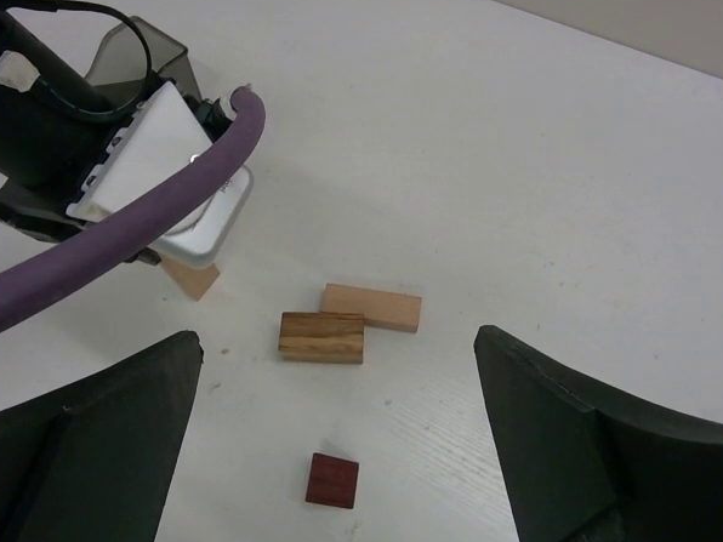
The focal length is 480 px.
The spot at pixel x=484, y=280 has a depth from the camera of 15.2 inches.
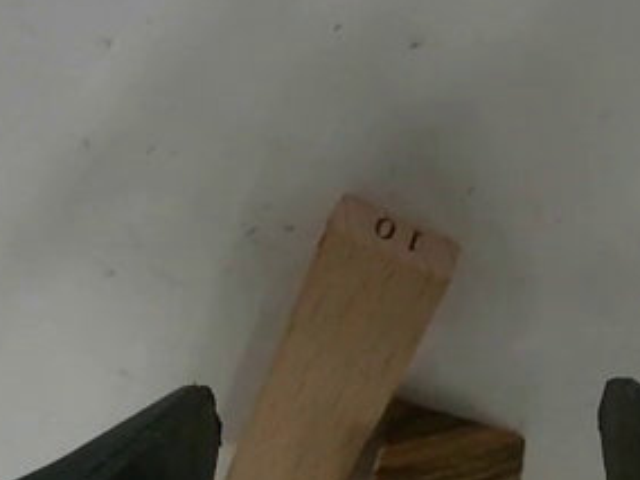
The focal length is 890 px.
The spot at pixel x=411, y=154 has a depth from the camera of 6.3 inches.
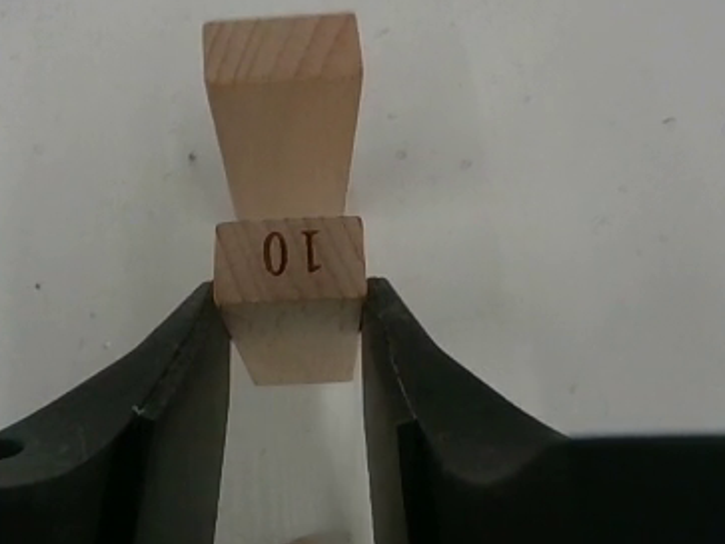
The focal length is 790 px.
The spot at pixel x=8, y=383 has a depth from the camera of 8.3 inches.
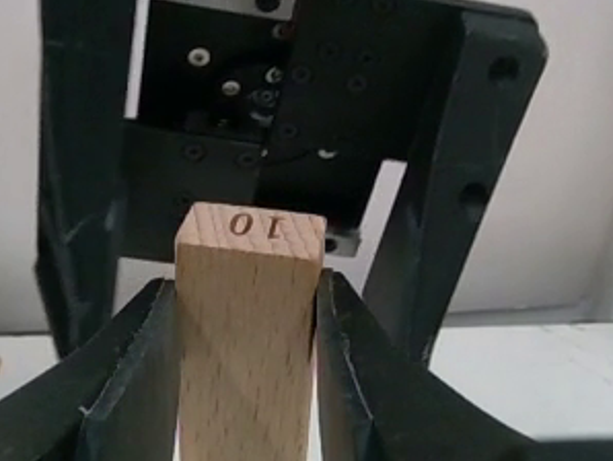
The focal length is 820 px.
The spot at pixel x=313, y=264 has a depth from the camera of 5.3 inches.
